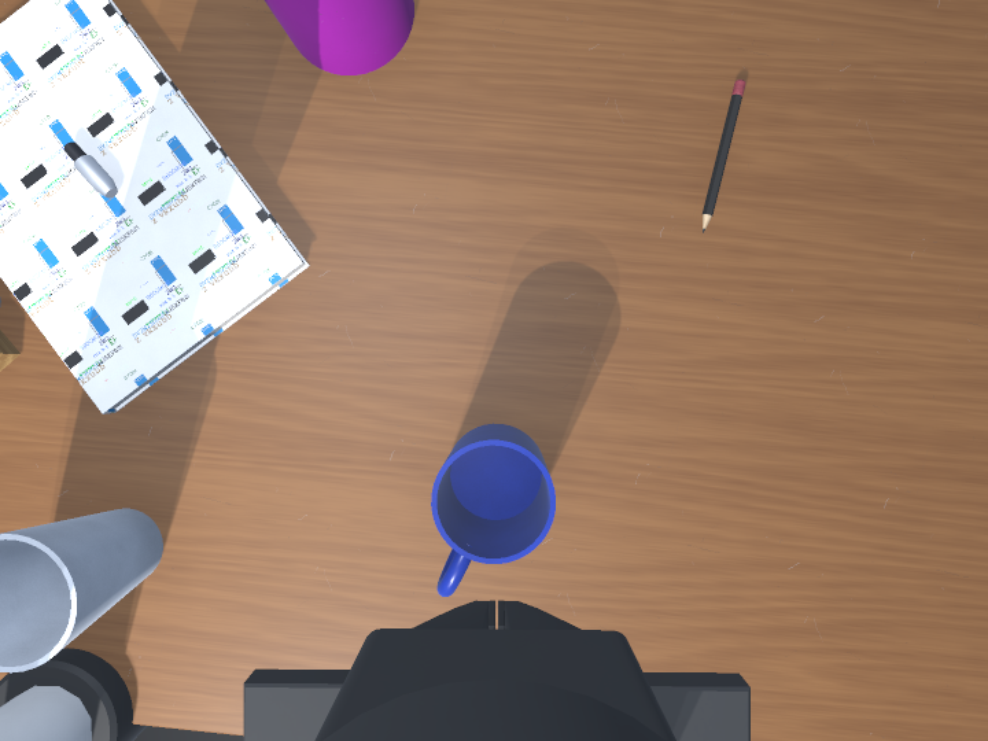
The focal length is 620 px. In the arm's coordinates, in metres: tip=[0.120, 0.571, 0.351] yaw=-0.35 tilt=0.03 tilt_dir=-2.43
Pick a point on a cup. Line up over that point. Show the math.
Cup: at (89, 570)
Going straight down, the gripper lands at: (502, 460)
Offset right in the picture: about -0.222 m
Offset up in the picture: about -0.048 m
Picture right, in the arm's axes = (cos(yaw), sin(yaw)) = (cos(-0.35), sin(-0.35)) = (0.939, -0.343)
Picture up, in the arm's axes = (-sin(yaw), cos(yaw)) = (0.343, 0.939)
Move = offset right * picture right + offset up * picture up = -0.222 * (0.939, -0.343) + (-0.048) * (0.343, 0.939) = (-0.225, 0.031) m
Goal = tip + move = (0.120, 0.571) + (-0.225, 0.031) = (-0.105, 0.602) m
Length of the move = sqrt((-0.225)^2 + 0.031^2) = 0.227 m
Lined up to begin with (within 0.02 m)? 0.227 >= 0.02, so no
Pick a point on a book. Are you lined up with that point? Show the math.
Book: at (139, 243)
Going straight down, the gripper lands at: (502, 460)
Offset right in the picture: about -0.236 m
Offset up in the picture: about 0.142 m
Picture right, in the arm's axes = (cos(yaw), sin(yaw)) = (cos(-0.35), sin(-0.35)) = (0.939, -0.343)
Picture up, in the arm's axes = (-sin(yaw), cos(yaw)) = (0.343, 0.939)
Move = offset right * picture right + offset up * picture up = -0.236 * (0.939, -0.343) + 0.142 * (0.343, 0.939) = (-0.173, 0.214) m
Goal = tip + move = (0.120, 0.571) + (-0.173, 0.214) = (-0.053, 0.785) m
Length of the move = sqrt((-0.173)^2 + 0.214^2) = 0.275 m
Lined up (within 0.02 m)? 0.275 >= 0.02, so no
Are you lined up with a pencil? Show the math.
Pencil: at (722, 151)
Going straight down, the gripper lands at: (502, 460)
Offset right in the picture: about 0.141 m
Offset up in the picture: about 0.203 m
Picture right, in the arm's axes = (cos(yaw), sin(yaw)) = (cos(-0.35), sin(-0.35)) = (0.939, -0.343)
Picture up, in the arm's axes = (-sin(yaw), cos(yaw)) = (0.343, 0.939)
Move = offset right * picture right + offset up * picture up = 0.141 * (0.939, -0.343) + 0.203 * (0.343, 0.939) = (0.202, 0.142) m
Goal = tip + move = (0.120, 0.571) + (0.202, 0.142) = (0.322, 0.713) m
Length of the move = sqrt(0.202^2 + 0.142^2) = 0.247 m
Lined up (within 0.02 m)? 0.247 >= 0.02, so no
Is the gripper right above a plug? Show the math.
Plug: at (91, 170)
Going straight down, the gripper lands at: (502, 460)
Offset right in the picture: about -0.259 m
Offset up in the picture: about 0.184 m
Picture right, in the arm's axes = (cos(yaw), sin(yaw)) = (cos(-0.35), sin(-0.35)) = (0.939, -0.343)
Picture up, in the arm's axes = (-sin(yaw), cos(yaw)) = (0.343, 0.939)
Move = offset right * picture right + offset up * picture up = -0.259 * (0.939, -0.343) + 0.184 * (0.343, 0.939) = (-0.180, 0.262) m
Goal = tip + move = (0.120, 0.571) + (-0.180, 0.262) = (-0.060, 0.833) m
Length of the move = sqrt((-0.180)^2 + 0.262^2) = 0.318 m
Lined up (within 0.02 m)? 0.318 >= 0.02, so no
